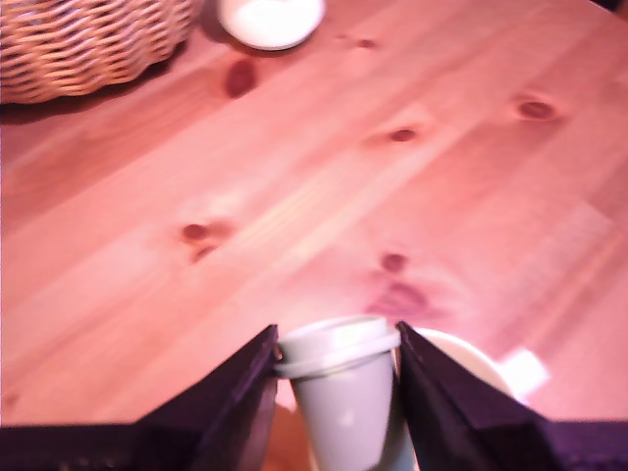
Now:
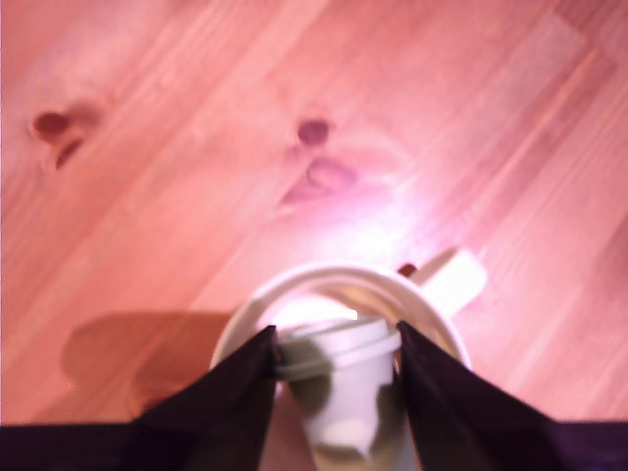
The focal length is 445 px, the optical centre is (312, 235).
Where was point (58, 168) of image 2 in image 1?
[191, 264]
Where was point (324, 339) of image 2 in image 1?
moved
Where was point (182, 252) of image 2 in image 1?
hidden
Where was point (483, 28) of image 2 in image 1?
[530, 206]
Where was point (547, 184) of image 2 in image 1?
[592, 332]
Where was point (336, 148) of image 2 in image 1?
[411, 277]
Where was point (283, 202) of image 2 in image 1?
[364, 312]
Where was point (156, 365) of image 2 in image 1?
hidden
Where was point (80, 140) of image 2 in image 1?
[213, 247]
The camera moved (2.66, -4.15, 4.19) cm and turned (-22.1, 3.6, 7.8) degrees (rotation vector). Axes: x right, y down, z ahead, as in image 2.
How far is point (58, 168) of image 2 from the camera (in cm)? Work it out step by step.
Match in image 1: (191, 264)
Lens distortion: small
Without the rotation = (191, 264) rotated by (22.1, -3.6, -7.8) degrees = (147, 106)
Parallax in x = 147 - 58 = 89 px
Pixels from centre = 147 - 312 = -165 px
Depth = (focal length · move right - pixels from centre · move ahead) / parallax = (445 · 2.66 - (-165) · 4.19) / 89 = (1183.7 - (-691.35)) / 89 = 1875.05 / 89 = 21.1 cm
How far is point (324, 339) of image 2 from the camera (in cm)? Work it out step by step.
Match in image 1: it moved, so can't triangulate
Estimated depth ≈ 10.2 cm
